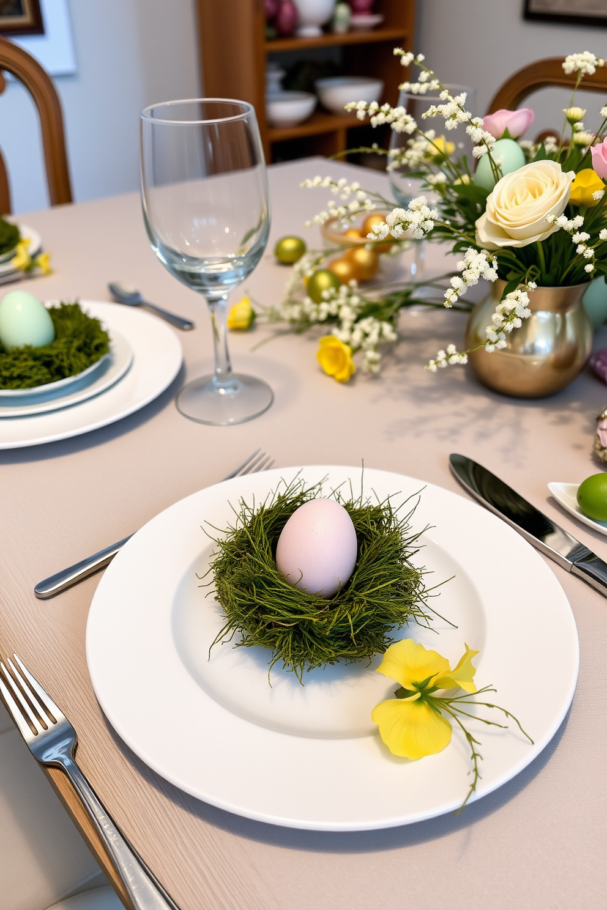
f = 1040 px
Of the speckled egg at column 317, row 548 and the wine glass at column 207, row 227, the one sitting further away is the wine glass.
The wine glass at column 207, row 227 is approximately 3 inches in width.
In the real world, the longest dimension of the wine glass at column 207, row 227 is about 9 inches.
